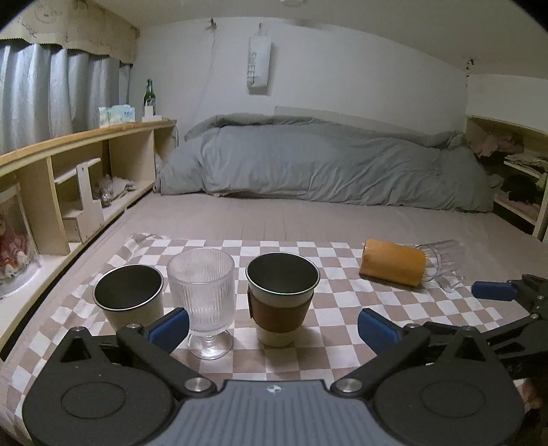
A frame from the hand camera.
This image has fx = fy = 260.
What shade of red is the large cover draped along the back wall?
It isn't red; it's grey.

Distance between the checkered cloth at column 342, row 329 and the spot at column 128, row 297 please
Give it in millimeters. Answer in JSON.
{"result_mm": 287}

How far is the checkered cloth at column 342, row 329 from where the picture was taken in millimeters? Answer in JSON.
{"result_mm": 342}

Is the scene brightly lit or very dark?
Brightly lit.

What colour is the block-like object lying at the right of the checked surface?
Orange-brown.

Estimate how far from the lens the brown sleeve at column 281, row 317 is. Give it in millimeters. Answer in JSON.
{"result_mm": 276}

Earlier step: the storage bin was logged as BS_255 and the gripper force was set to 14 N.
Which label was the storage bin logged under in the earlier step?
The storage bin was logged as BS_255.

